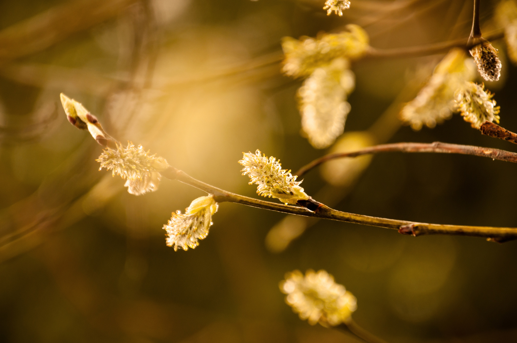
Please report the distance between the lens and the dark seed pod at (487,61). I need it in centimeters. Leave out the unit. 15.5
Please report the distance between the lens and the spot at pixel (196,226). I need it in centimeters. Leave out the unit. 16.2
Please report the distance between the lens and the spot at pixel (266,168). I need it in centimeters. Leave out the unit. 16.0
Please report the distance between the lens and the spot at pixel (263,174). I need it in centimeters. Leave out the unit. 16.0
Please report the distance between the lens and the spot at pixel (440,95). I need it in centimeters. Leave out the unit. 23.1
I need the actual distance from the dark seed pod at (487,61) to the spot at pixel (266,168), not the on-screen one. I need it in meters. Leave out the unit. 0.111
